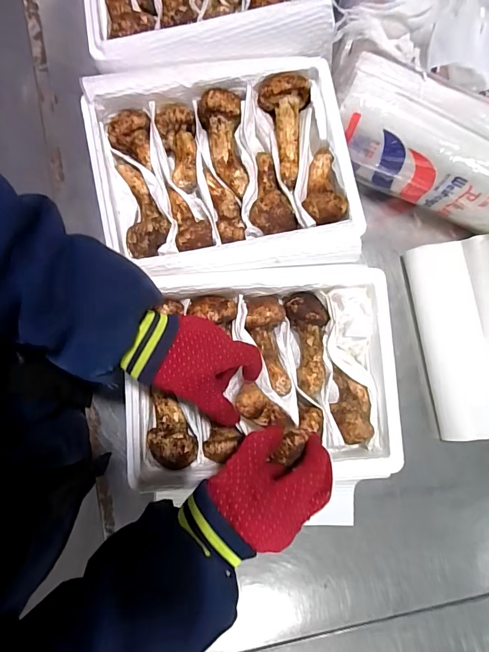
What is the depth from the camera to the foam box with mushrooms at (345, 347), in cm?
41.9
